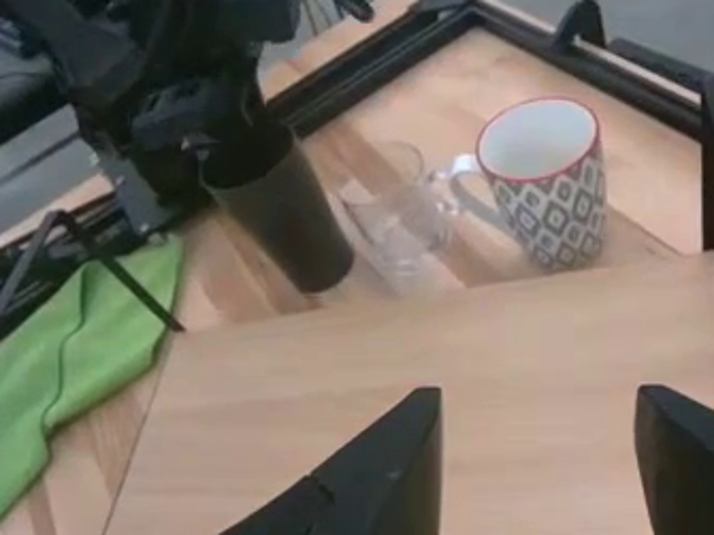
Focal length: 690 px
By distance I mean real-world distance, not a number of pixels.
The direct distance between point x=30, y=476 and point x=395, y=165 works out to 403 millimeters.
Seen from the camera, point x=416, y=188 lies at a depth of 632 millimeters.
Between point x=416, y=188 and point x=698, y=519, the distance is 566 millimeters.
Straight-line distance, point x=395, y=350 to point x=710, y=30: 2013 millimeters.
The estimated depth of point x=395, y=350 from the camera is 467 millimeters.
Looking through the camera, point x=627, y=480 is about 346 millimeters away.
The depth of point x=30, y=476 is 588 millimeters.
